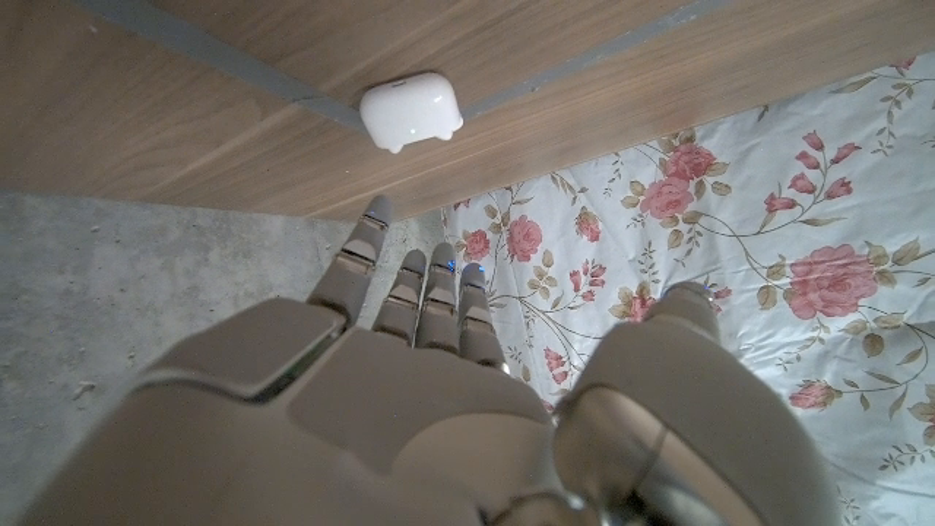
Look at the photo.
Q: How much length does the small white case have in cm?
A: 5.7 cm.
